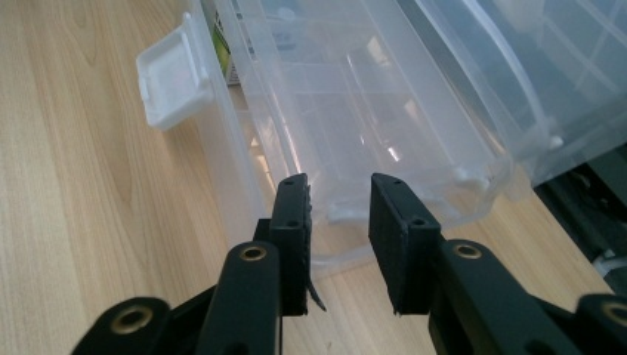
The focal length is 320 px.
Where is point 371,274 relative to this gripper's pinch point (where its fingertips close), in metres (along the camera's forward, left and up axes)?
(0.173, -0.044, -0.080)

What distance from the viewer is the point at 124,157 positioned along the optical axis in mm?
255

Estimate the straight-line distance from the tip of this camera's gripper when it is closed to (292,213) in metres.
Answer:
0.031

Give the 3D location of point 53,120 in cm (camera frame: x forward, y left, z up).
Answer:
(24.9, 20.2, 4.4)

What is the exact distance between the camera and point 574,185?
1630mm

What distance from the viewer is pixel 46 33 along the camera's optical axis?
0.935 ft

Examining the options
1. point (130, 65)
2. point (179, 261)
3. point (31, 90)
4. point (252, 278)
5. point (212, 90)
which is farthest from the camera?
point (130, 65)

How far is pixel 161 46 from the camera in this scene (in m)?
0.238

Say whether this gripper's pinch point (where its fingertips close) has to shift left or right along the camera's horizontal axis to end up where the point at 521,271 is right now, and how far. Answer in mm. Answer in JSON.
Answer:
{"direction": "right", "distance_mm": 225}

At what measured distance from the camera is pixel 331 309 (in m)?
0.256

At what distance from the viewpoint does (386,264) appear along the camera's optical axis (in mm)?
91

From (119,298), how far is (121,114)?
152 mm

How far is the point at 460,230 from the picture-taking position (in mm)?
355

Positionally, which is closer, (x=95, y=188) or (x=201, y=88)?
(x=201, y=88)

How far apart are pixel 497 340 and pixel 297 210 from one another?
53 millimetres

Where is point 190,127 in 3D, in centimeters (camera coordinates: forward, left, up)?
(29.1, 11.1, 4.5)

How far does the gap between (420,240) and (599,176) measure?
2014 millimetres

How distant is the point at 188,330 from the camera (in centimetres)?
6.5

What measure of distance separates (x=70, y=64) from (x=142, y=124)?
0.279ft

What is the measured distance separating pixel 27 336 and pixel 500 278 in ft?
0.794

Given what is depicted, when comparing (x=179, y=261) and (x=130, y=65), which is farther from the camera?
(x=130, y=65)

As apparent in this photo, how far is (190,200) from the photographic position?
25.8 cm

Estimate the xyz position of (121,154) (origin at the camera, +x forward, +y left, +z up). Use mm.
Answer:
(256, 153, 18)

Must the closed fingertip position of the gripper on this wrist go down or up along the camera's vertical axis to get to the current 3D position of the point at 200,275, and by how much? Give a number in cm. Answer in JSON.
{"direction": "down", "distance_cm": 6.5}

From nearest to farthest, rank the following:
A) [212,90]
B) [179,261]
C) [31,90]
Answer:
1. [212,90]
2. [179,261]
3. [31,90]

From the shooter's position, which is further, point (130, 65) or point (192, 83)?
point (130, 65)

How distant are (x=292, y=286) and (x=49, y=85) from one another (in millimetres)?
296
